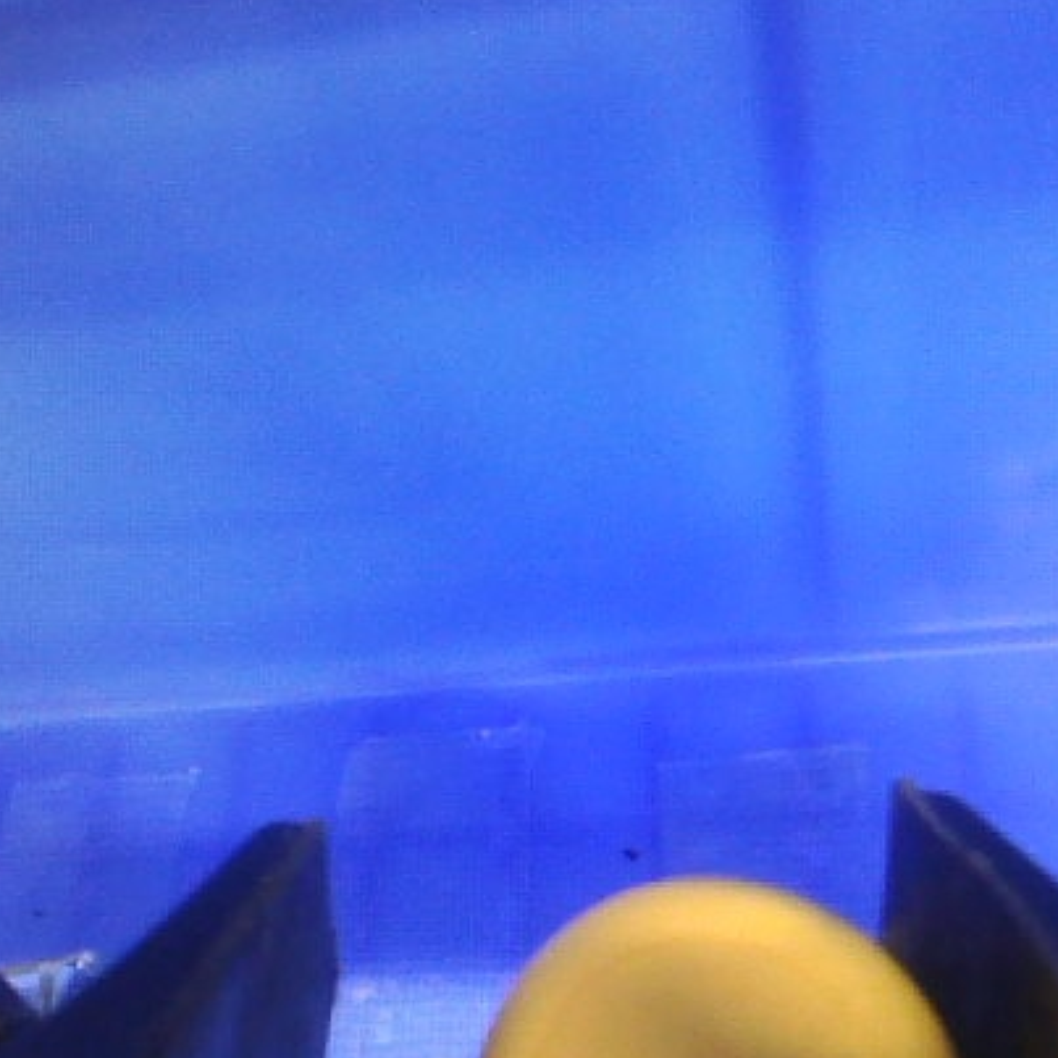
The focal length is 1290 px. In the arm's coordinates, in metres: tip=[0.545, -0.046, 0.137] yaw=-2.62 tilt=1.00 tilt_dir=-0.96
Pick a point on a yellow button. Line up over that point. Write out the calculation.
Yellow button: pixel (720, 1054)
Going straight down, the gripper lands at: (613, 905)
Gap right in the image ≈ 0.009 m
Gap up in the image ≈ -0.016 m
Image right, in the arm's axes = (cos(yaw), sin(yaw)) = (cos(-2.62), sin(-2.62)) = (-0.867, -0.498)
Image up, in the arm's axes = (-sin(yaw), cos(yaw)) = (0.498, -0.867)
Move = gap right × image right + gap up × image up = 0.009 × (-0.867, -0.498) + (-0.016) × (0.498, -0.867) = (-0.016, 0.009) m
Goal = tip + move = (0.545, -0.046) + (-0.016, 0.009) = (0.529, -0.037) m
Length of the move = √((-0.016)² + 0.009²) = 0.018 m
Lined up to begin with (within 0.02 m)? 0.018 < 0.02, so yes
